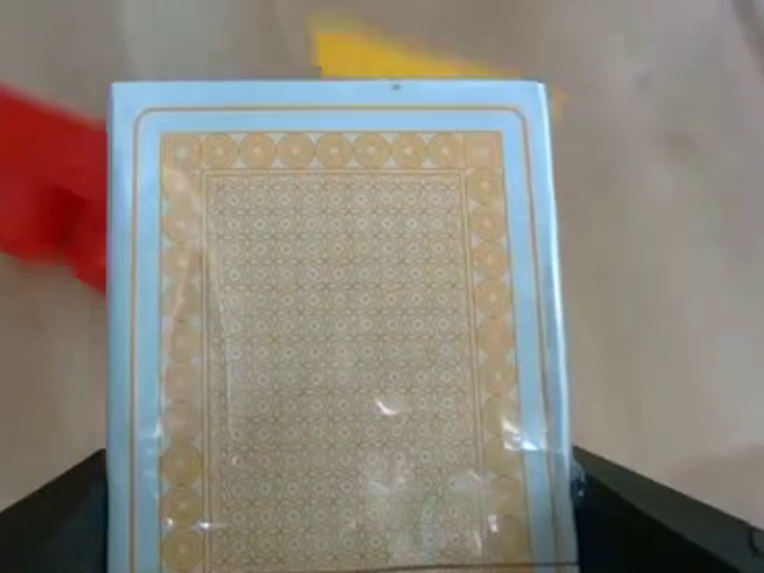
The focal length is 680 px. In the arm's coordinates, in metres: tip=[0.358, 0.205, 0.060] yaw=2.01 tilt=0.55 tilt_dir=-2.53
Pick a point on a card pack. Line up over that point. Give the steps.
Card pack: at (331, 374)
Going straight down, the gripper lands at: (351, 485)
Gap right in the picture ≈ -0.002 m
Gap up in the picture ≈ 0.014 m
Picture right, in the arm's axes = (cos(yaw), sin(yaw)) = (cos(2.01), sin(2.01)) = (-0.425, 0.905)
Picture up, in the arm's axes = (-sin(yaw), cos(yaw)) = (-0.905, -0.425)
Move = gap right × picture right + gap up × picture up = -0.002 × (-0.425, 0.905) + 0.014 × (-0.905, -0.425) = (-0.012, -0.008) m
New position = tip + move = (0.358, 0.205) + (-0.012, -0.008) = (0.346, 0.197) m
Distance to move = √((-0.012)² + (-0.008)²) = 0.014 m
Lined up already (within 0.02 m)? 0.014 < 0.02, so yes
